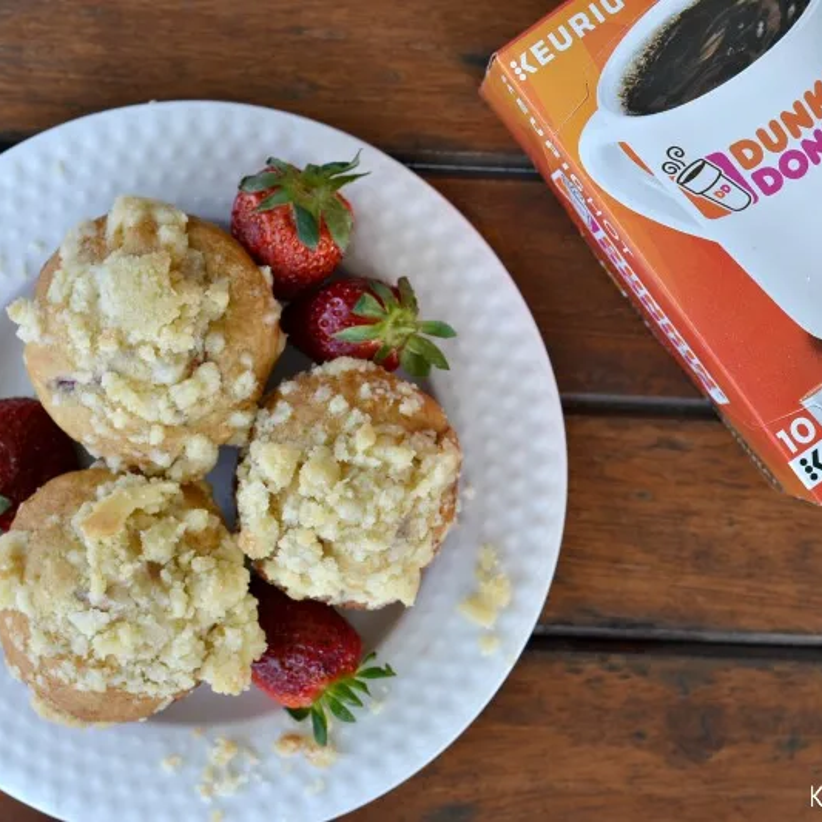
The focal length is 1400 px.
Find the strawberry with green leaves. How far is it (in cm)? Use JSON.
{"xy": [366, 326], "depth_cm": 38.7}
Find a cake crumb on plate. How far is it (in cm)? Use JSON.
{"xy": [488, 589], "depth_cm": 41.7}
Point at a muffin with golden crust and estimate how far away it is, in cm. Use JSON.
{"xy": [121, 596], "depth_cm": 36.7}
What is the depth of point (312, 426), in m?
0.378
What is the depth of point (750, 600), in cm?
44.6
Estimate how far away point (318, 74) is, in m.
0.435
